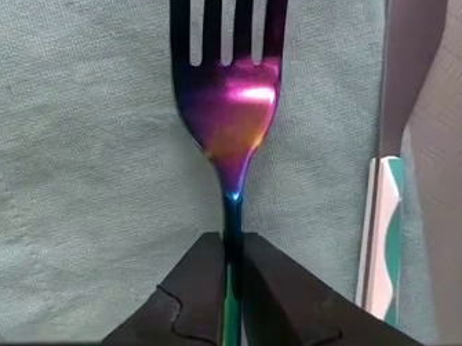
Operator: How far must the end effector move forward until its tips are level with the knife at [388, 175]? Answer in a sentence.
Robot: The approach depth from the fingertips to the knife at [388, 175] is about 14 mm.
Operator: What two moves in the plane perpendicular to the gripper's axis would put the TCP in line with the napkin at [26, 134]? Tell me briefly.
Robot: Shift 52 mm to the left and 28 mm up.
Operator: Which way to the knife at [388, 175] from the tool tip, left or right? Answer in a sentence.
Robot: The lateral correction needed for the knife at [388, 175] is to the right.
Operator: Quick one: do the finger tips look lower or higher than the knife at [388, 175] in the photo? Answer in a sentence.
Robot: The finger tips are lower in the photo.
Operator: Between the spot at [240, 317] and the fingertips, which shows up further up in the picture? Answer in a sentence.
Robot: In the picture, the fingertips appear further up.
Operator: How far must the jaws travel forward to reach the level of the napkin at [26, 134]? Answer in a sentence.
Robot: In the gripper's forward direction, the gap from the tips to the napkin at [26, 134] measures 12 mm.
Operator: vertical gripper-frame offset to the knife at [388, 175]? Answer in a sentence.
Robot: For the arm to point straight at the knife at [388, 175], its up/down shift in the gripper's own frame is 16 mm up.
